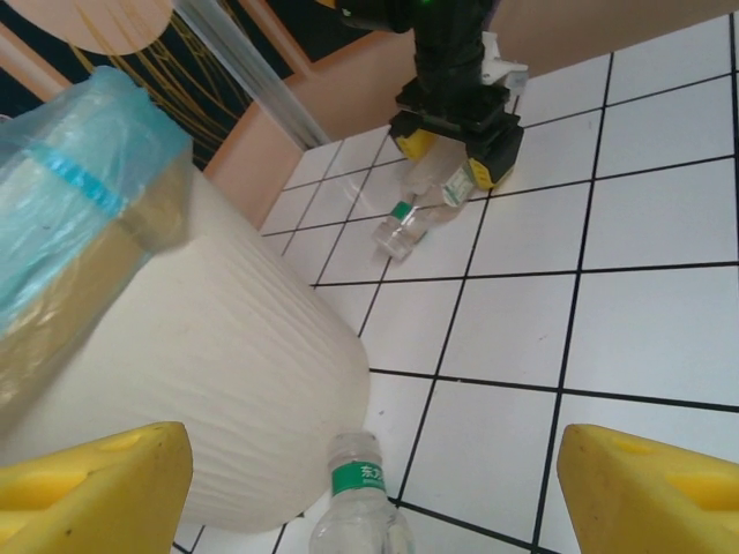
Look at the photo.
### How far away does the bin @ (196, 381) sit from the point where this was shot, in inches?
10.6 inches

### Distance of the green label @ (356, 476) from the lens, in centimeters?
31.4 centimeters

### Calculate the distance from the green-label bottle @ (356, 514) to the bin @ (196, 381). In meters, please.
0.135 meters

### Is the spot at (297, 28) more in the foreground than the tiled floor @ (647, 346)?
No

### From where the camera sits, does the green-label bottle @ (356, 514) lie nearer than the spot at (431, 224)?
Yes

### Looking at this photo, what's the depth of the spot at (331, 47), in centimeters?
69.2 centimeters

